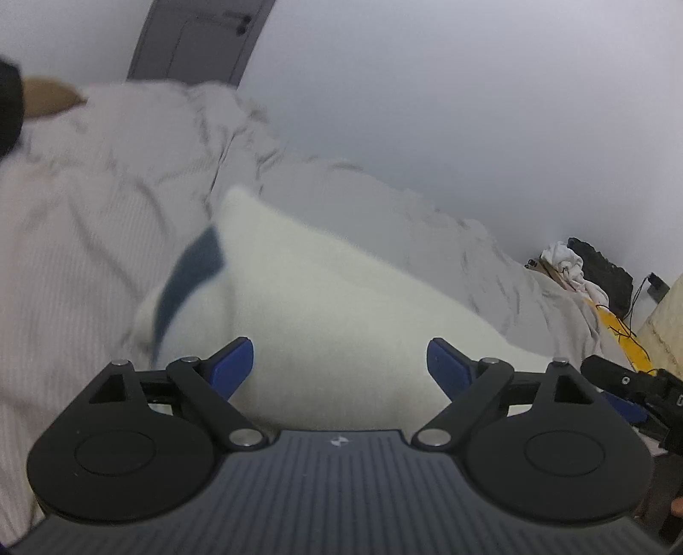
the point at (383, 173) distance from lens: 1319 millimetres
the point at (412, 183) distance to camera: 1299 millimetres
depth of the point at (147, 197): 371 millimetres
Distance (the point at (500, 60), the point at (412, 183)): 665 millimetres
